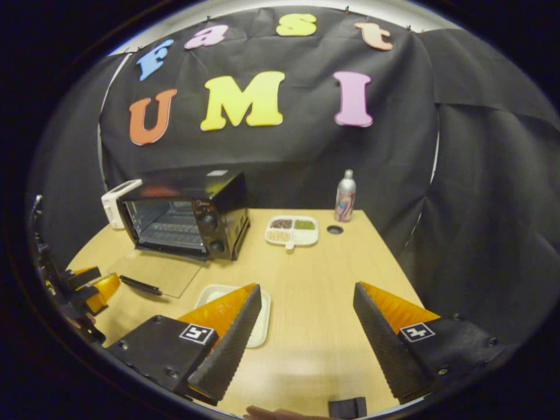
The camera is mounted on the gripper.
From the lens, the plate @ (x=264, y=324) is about 0.278 m away.
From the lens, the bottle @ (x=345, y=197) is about 0.577 m away.
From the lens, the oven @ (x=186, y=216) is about 0.591 m away.
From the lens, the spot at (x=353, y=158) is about 0.710 m away.
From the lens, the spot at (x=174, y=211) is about 0.622 m away.
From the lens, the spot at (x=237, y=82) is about 0.596 m away.
